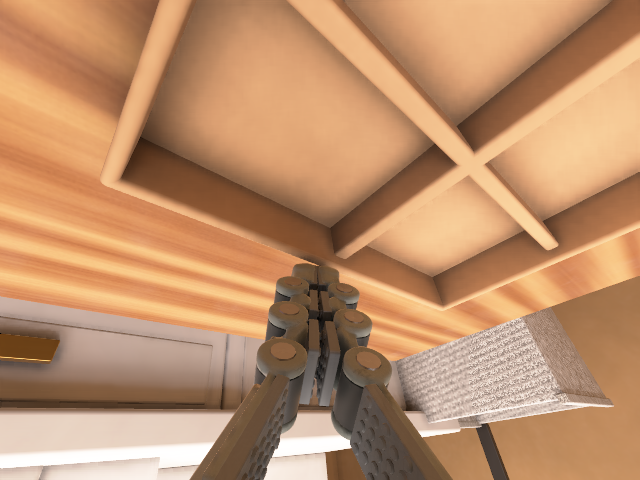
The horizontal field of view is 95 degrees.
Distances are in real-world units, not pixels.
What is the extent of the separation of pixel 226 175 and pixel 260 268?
0.097 metres

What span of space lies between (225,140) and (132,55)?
0.137 feet

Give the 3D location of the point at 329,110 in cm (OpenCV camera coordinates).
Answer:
(0.4, -5.5, 12.3)

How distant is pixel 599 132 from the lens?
146mm

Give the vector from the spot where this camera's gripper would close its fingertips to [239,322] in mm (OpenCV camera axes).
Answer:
(-80, 56, 156)

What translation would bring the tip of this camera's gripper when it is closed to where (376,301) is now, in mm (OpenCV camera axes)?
(60, 33, 148)

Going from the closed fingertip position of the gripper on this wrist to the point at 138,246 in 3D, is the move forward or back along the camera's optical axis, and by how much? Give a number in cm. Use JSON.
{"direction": "forward", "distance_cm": 4.4}

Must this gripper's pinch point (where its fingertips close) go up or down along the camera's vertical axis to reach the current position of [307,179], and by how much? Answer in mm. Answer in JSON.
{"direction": "up", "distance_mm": 60}

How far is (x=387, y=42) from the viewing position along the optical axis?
10.5 cm

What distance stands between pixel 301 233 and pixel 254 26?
0.311ft

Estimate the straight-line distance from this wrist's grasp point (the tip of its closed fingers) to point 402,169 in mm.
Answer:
81

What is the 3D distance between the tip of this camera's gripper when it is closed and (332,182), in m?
0.061

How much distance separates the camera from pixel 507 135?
0.382ft

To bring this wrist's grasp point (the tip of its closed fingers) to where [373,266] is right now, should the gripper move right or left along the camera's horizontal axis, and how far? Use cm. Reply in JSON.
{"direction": "right", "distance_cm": 3.9}

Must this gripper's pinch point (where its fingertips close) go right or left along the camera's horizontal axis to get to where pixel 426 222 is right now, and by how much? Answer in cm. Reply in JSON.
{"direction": "right", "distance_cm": 7.2}

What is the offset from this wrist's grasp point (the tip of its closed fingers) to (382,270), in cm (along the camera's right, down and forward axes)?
(4.6, -0.8, 5.4)

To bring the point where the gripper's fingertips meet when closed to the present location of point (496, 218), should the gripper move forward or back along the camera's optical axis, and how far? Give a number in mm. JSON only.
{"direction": "forward", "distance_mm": 47}

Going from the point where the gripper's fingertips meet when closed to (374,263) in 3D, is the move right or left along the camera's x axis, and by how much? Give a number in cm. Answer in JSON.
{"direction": "right", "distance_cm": 4.0}

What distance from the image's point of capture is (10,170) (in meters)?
0.138

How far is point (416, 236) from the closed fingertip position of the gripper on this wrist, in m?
0.094
